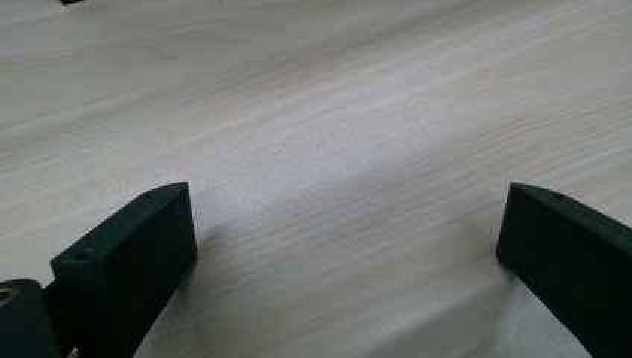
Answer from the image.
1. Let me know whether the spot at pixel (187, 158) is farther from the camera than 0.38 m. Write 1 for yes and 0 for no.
0
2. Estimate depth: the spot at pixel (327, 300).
About 0.13 m
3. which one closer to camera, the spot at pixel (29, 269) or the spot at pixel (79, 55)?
The spot at pixel (29, 269)
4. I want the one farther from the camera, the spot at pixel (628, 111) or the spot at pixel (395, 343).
The spot at pixel (628, 111)
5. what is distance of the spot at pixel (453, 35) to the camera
About 0.20 m
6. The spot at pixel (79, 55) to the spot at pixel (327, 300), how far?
About 0.20 m
